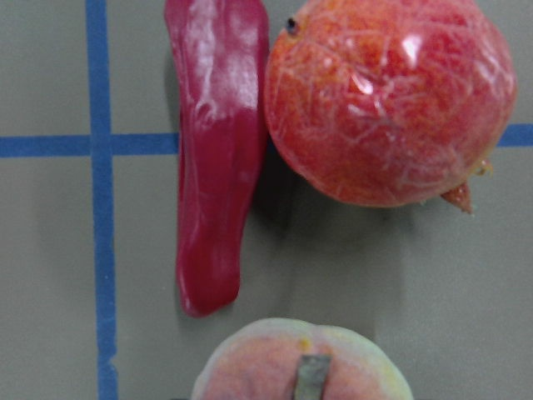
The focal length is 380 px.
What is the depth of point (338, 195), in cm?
12.9
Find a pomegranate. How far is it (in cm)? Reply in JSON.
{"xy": [391, 93], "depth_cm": 9.7}
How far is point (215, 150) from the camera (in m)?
0.139
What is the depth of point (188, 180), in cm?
15.1
